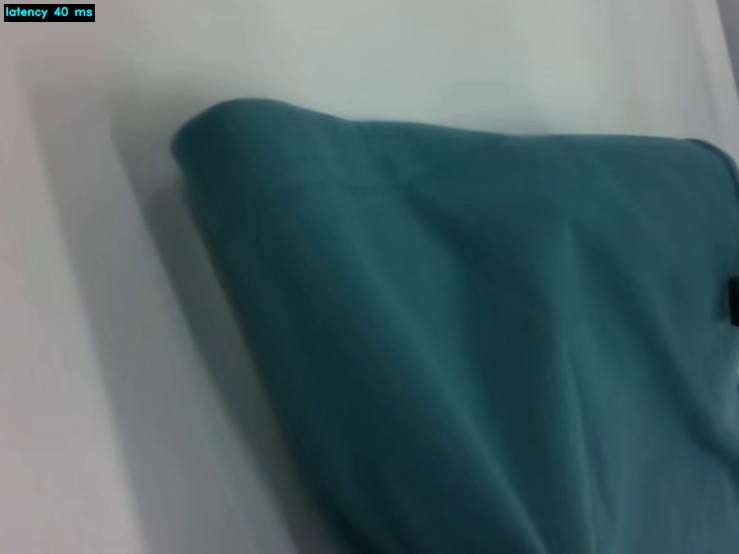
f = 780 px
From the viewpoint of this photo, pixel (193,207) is 17.2 centimetres away.
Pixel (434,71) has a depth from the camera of 26.7 centimetres.
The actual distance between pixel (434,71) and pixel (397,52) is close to 2.1 centimetres.
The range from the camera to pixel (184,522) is 15.5 centimetres.
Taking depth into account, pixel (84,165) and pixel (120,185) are 0.8 centimetres apart.
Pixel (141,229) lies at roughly 16.0 centimetres from the camera.
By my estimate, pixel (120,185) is 15.8 centimetres from the camera.
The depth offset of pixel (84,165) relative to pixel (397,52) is -9.8 centimetres.
